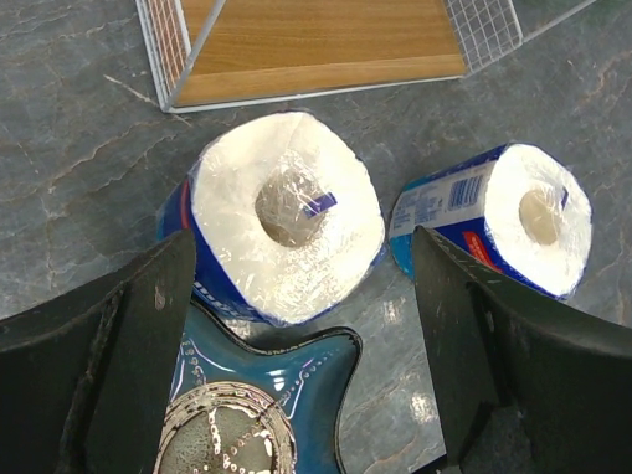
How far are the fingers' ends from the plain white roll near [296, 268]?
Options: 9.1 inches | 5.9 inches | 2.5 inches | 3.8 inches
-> 3.8 inches
